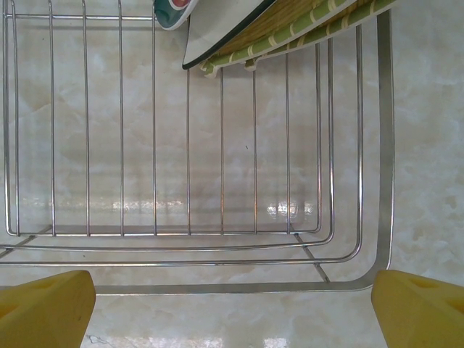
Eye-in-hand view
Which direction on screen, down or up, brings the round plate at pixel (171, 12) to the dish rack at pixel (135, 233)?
down
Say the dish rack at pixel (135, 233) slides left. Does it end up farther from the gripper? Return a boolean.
true
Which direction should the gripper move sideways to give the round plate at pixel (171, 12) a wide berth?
right
